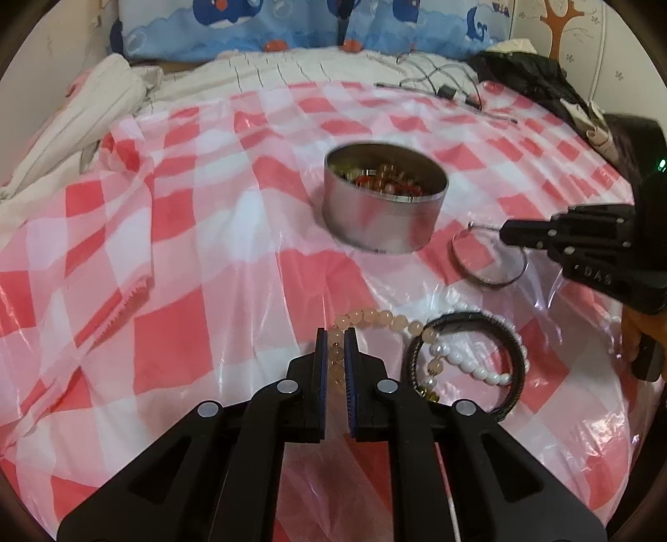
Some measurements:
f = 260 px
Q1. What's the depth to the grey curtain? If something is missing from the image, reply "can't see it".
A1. can't see it

Q2. how far away is the point at 219,202 from the camera in this shot
A2. The depth is 172 mm.

Q3. What distance is the round silver tin from the camera at? If something is missing from the image, reply "can't see it".
A3. Estimated at 153 mm.

